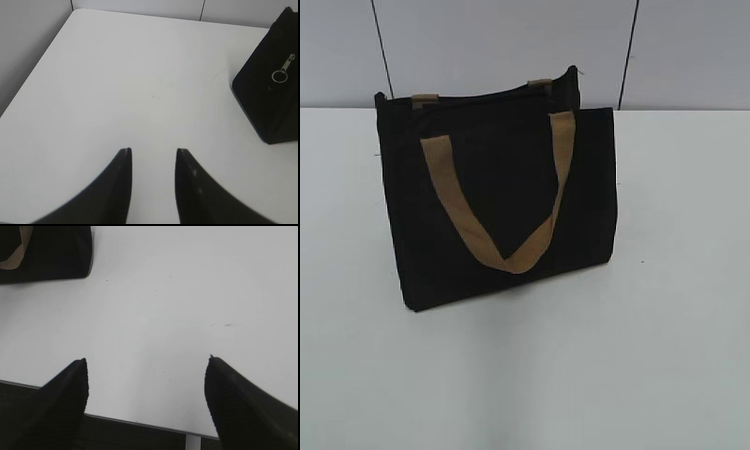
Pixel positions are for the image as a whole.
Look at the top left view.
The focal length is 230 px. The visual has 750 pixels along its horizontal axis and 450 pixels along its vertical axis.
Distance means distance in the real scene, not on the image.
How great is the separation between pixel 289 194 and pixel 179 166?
339mm

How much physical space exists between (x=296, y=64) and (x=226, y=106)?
5.56 inches

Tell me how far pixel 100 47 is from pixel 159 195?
0.38 m

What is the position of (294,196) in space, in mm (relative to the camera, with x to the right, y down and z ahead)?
(221, 140, 351)

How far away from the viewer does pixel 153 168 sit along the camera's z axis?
0.37 meters

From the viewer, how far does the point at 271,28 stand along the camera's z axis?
381 millimetres

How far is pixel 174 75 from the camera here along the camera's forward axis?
0.52 metres

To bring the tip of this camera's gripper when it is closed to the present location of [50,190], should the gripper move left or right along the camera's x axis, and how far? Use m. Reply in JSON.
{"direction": "left", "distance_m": 0.146}

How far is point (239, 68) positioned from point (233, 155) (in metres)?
0.24

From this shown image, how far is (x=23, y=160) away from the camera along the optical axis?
364mm

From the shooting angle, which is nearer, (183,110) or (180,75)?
(183,110)

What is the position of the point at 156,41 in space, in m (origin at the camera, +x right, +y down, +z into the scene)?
(0.020, -0.162, 0.595)

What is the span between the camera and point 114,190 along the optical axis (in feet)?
0.26

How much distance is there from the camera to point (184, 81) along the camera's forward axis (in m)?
0.50

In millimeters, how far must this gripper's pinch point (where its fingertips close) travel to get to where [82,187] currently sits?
260

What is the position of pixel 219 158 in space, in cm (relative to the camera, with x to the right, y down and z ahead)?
(11.7, 9.0, 38.6)

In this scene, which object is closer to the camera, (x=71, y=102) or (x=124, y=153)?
(x=124, y=153)

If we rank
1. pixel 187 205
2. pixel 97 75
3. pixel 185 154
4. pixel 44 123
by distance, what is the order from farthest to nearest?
1. pixel 97 75
2. pixel 44 123
3. pixel 185 154
4. pixel 187 205

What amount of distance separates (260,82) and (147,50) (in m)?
0.27

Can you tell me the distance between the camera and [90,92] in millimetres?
467

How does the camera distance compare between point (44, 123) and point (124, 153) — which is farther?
point (44, 123)

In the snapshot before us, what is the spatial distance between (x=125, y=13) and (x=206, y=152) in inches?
18.92

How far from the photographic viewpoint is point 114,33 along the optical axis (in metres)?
0.61

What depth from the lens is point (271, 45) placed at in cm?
38.7

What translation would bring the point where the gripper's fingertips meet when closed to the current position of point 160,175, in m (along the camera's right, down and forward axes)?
(0.015, 0.080, 0.240)

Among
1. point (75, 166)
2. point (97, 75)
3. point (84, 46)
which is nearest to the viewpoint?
point (75, 166)

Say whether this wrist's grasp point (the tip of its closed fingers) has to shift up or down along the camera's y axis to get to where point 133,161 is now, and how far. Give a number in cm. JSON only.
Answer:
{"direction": "down", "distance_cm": 6.1}
